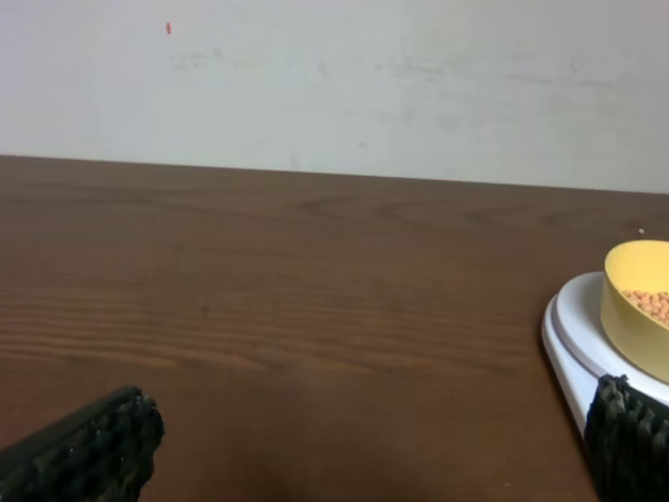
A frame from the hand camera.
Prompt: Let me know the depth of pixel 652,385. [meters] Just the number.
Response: 0.261

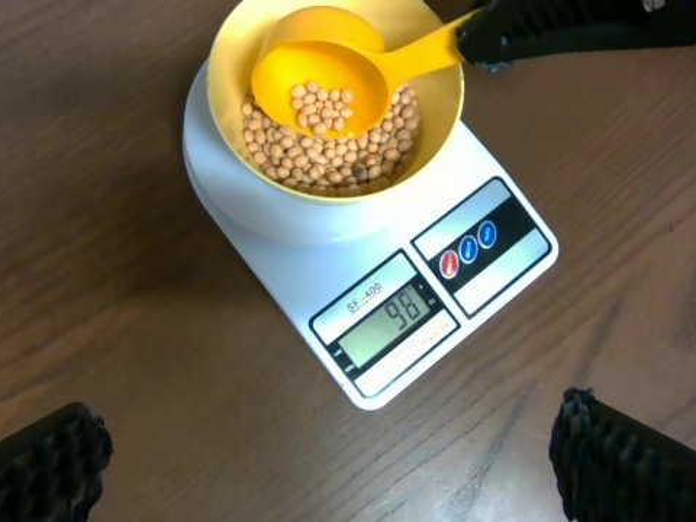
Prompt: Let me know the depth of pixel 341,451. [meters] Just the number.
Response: 0.264

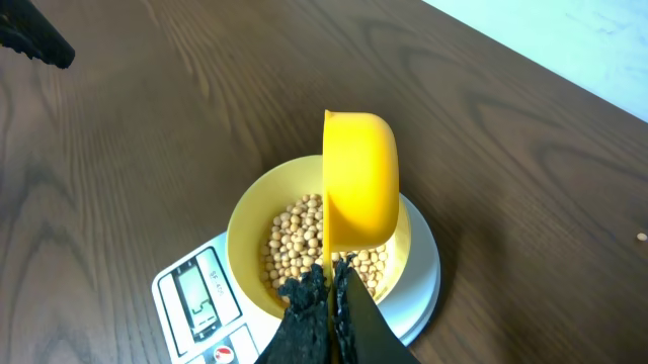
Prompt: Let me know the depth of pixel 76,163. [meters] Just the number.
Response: 0.384

